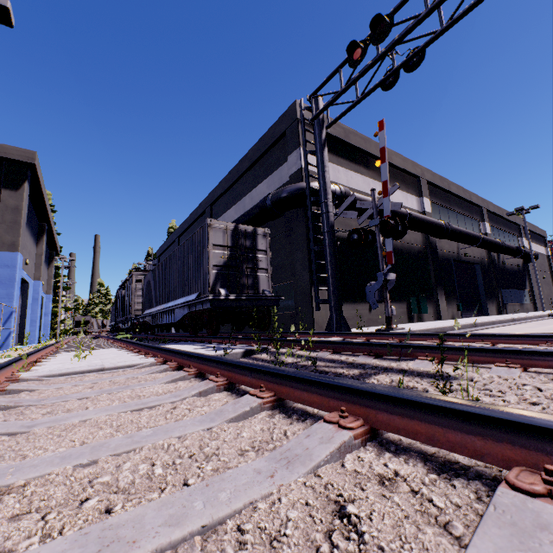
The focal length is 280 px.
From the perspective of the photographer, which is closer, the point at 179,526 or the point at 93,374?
the point at 179,526

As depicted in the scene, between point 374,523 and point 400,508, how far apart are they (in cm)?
13

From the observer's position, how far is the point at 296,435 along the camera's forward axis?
1525 mm

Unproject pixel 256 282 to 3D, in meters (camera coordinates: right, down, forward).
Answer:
(-0.74, 0.21, 10.09)

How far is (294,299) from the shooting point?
13016 mm

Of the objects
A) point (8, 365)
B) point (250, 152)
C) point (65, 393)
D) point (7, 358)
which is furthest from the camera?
point (250, 152)

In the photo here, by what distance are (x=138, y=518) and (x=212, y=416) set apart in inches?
37.2

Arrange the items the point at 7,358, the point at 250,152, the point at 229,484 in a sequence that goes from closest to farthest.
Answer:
the point at 229,484, the point at 7,358, the point at 250,152

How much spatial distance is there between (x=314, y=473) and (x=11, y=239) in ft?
64.6

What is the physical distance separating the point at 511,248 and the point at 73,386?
31.8 meters

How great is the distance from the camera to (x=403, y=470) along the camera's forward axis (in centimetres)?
109

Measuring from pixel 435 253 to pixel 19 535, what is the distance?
70.4 ft

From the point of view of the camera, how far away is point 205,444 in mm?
1470

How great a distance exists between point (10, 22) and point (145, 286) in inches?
516

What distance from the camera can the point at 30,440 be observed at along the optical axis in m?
1.65

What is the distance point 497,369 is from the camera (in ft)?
9.21

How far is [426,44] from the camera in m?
7.53

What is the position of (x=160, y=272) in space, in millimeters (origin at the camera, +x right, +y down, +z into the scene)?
(-6328, -212, 15055)

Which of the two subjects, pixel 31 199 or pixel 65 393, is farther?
pixel 31 199

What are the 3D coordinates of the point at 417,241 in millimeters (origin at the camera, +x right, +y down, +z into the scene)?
(9293, -2302, 18188)

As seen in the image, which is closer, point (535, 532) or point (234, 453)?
point (535, 532)

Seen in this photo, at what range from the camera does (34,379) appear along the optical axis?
3617mm

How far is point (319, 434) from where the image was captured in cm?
135
